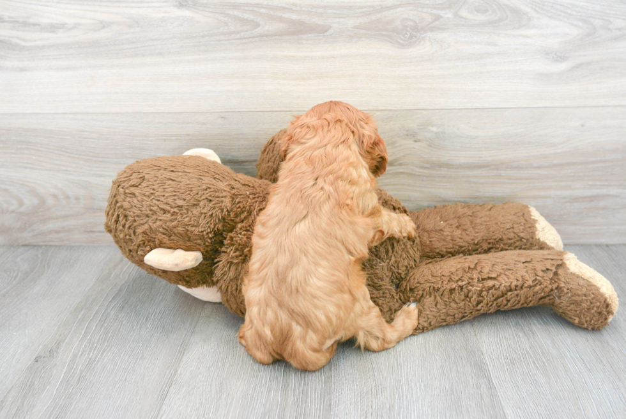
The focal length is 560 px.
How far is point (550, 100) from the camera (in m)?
0.812
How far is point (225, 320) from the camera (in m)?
0.781
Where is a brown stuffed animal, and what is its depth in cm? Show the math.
Pixel: (400, 272)
Edge pixels: (108, 206), (614, 291)
Apparent size = √((614 - 108)² + (291 - 206)²) = 513 px
True size ≈ 66.5 cm
Depth = focal length × true size / apparent size = 560 × 66.5 / 513 = 72.6 cm
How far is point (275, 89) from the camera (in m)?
0.813
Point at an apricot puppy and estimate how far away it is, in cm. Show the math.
Pixel: (321, 244)
Edge pixels: (304, 368), (342, 103)
Apparent size = √((342 - 304)² + (368 - 103)²) = 268 px
True size ≈ 31.4 cm
Depth = focal length × true size / apparent size = 560 × 31.4 / 268 = 65.6 cm
